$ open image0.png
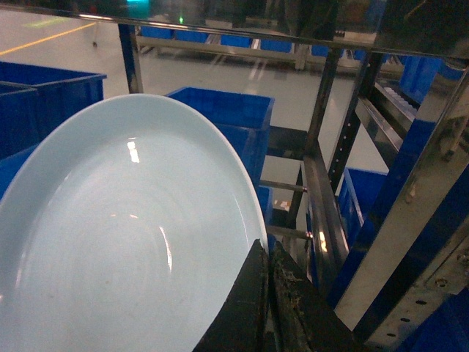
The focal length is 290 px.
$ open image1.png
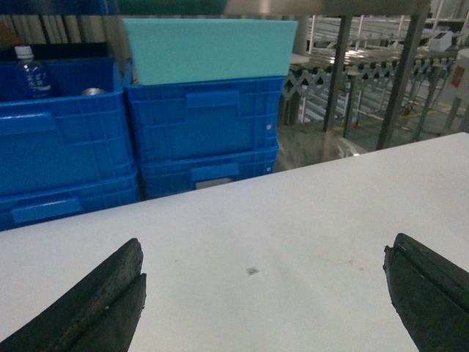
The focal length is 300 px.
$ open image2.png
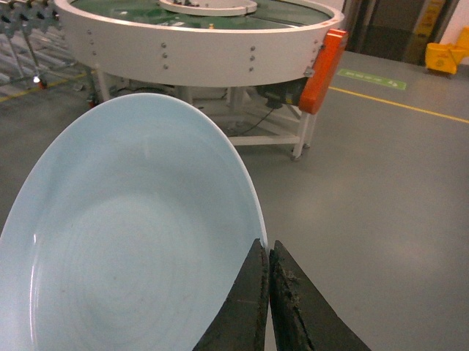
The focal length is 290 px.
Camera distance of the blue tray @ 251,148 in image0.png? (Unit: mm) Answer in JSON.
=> {"result_mm": 566}
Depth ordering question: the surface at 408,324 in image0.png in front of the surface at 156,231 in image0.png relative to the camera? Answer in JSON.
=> {"result": false}
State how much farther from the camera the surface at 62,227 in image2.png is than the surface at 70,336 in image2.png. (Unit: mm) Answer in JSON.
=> {"result_mm": 25}
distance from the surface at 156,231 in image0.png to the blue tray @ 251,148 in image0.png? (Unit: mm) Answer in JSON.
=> {"result_mm": 436}
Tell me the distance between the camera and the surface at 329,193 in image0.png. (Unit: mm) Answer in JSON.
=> {"result_mm": 750}
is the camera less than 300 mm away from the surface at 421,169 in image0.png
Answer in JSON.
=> {"result": true}
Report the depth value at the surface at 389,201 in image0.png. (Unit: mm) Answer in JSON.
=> {"result_mm": 270}
